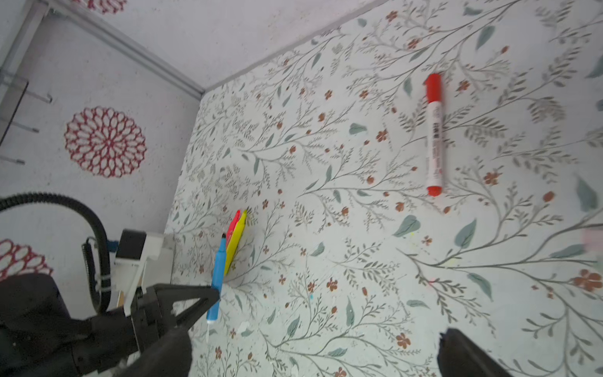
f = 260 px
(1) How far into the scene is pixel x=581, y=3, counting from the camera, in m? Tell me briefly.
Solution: The depth of pixel x=581, y=3 is 0.247m.
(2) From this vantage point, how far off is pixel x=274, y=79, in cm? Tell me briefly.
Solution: Looking through the camera, pixel x=274, y=79 is about 57.7cm away.
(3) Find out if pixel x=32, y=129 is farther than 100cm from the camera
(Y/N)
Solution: N
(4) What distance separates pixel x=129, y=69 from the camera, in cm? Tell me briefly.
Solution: Pixel x=129, y=69 sits 74.7cm from the camera.
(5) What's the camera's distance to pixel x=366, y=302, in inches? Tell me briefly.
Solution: The distance from the camera to pixel x=366, y=302 is 11.9in.
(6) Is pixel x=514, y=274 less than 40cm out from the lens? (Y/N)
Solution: Y
